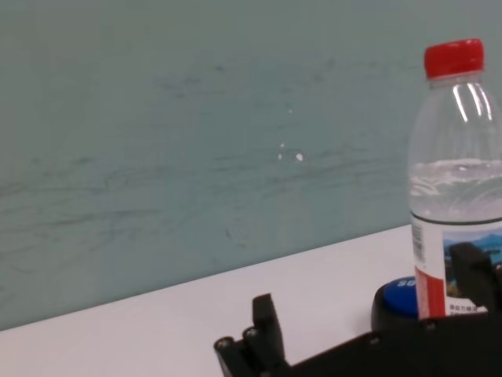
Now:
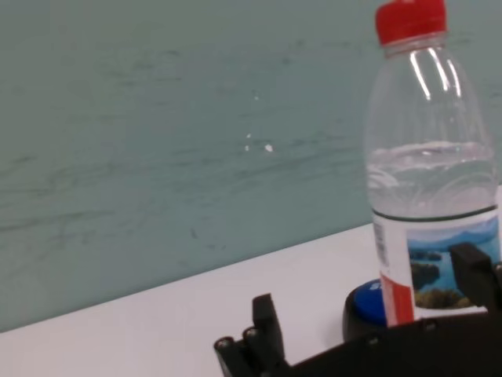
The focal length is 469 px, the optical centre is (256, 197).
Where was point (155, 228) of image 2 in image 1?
[194, 226]
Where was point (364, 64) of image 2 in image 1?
[388, 83]
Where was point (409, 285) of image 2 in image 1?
[443, 278]
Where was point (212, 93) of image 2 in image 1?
[251, 106]
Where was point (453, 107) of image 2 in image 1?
[486, 132]
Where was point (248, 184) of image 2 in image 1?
[278, 190]
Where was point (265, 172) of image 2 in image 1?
[294, 179]
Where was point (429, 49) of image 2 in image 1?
[468, 84]
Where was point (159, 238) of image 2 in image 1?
[197, 236]
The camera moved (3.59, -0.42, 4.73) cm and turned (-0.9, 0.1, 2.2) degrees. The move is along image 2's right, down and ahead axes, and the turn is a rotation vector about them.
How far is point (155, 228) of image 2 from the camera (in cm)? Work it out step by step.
Match in image 1: (194, 226)
Lens distortion: small
Without the rotation = (194, 226) rotated by (0.9, -0.1, -2.2) degrees = (194, 221)
Parallax in x = 194 − 155 = 39 px
Pixels from centre = 194 − 256 = -62 px
Depth = (focal length × move right − pixels from centre × move ahead) / parallax = (469 × 3.59 − (-62) × 4.73) / 39 = (1683.71 − (-293.26)) / 39 = 1976.97 / 39 = 50.7 cm
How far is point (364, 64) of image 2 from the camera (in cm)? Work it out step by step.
Match in image 1: (388, 83)
Lens distortion: small
Without the rotation = (388, 83) rotated by (0.9, -0.1, -2.2) degrees = (383, 70)
Parallax in x = 383 − 364 = 19 px
Pixels from centre = 383 − 256 = 127 px
Depth = (focal length × move right − pixels from centre × move ahead) / parallax = (469 × 3.59 − 127 × 4.73) / 19 = (1683.71 − 600.71) / 19 = 1083 / 19 = 57.0 cm
